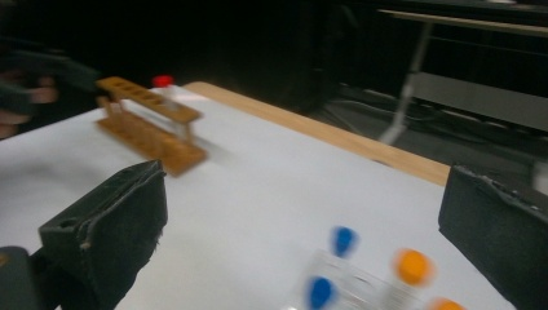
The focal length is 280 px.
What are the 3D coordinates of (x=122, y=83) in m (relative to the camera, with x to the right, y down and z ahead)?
(-0.270, -0.127, 0.498)

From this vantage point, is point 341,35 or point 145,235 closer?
point 145,235

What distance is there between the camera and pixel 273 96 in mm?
1752

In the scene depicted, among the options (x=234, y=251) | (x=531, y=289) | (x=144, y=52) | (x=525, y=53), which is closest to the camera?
(x=531, y=289)

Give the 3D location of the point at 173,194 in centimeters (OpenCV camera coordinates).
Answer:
(-14.1, 5.6, 39.6)

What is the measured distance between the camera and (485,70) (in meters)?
1.596

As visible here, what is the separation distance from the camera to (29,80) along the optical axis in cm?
31.3

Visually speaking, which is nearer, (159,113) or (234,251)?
(234,251)

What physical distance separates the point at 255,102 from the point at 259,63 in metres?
1.043

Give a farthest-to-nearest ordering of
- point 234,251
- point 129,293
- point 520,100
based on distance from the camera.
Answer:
point 520,100 → point 234,251 → point 129,293

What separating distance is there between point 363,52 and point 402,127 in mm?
678

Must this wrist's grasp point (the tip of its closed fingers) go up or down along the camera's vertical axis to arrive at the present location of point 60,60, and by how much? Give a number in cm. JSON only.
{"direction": "up", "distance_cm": 11.6}

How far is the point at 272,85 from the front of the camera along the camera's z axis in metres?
1.714

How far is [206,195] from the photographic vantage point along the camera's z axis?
396mm

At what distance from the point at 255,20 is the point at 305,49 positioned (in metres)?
0.314

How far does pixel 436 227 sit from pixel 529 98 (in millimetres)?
1435

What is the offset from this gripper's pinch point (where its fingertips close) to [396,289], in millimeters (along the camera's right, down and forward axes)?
(75, 86, 79)

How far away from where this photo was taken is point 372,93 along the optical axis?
2.236m

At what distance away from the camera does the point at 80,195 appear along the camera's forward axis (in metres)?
0.388

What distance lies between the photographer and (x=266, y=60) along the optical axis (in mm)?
1625

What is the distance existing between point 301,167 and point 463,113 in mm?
1950

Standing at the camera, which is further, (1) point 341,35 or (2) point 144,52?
(1) point 341,35

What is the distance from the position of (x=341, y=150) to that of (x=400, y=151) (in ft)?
0.405

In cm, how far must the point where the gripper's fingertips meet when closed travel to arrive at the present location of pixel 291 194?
29.4

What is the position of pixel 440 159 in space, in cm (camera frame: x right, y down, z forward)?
(92.4, 2.8, 155.0)

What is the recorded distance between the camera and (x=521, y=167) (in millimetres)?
1500

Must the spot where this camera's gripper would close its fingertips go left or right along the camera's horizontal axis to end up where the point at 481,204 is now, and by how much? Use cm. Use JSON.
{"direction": "right", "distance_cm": 4.6}
